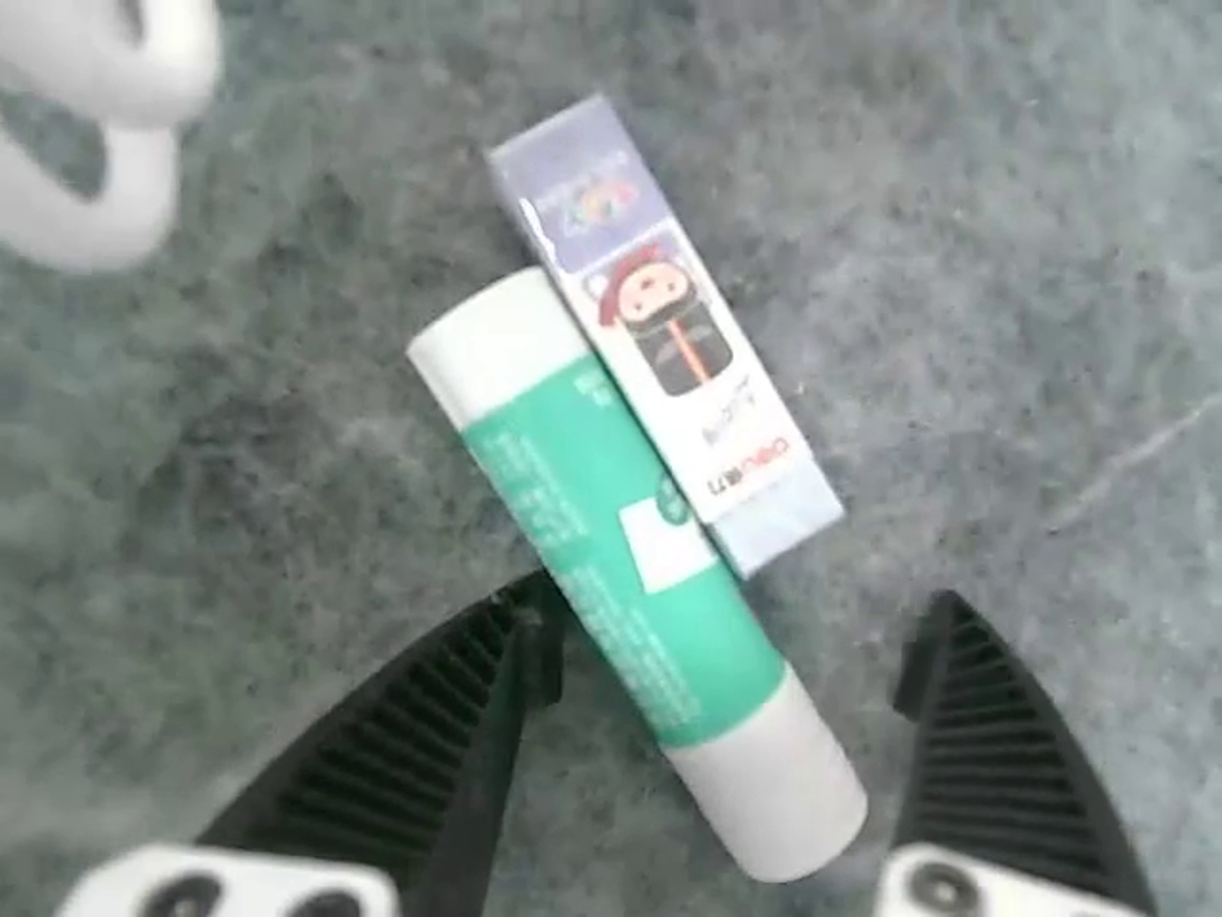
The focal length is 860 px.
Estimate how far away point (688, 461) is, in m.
0.108
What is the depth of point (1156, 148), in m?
0.129
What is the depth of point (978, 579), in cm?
12.8
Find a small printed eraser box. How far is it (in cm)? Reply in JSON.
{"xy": [659, 335], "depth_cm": 10.8}
